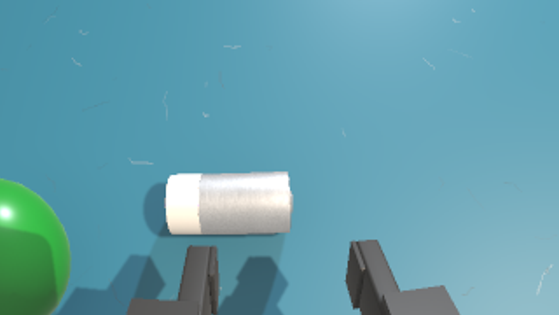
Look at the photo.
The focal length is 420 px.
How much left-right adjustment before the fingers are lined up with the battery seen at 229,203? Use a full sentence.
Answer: Compared with the fingertips, the battery seen at 229,203 sits off to the side by 1.8 cm left.
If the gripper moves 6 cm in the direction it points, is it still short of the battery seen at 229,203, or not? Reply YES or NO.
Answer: NO
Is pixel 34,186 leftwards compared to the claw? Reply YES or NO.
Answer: YES
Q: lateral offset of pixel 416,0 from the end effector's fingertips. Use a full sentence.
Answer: To line the gripper up with pixel 416,0, it needs to move 9.5 cm right.
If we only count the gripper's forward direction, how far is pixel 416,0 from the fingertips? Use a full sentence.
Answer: Looking down the gripper's axis, the fingertips are behind pixel 416,0 by 14.9 cm.
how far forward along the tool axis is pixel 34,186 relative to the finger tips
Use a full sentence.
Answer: In the gripper's forward direction, the gap from the tips to pixel 34,186 measures 7.0 cm.
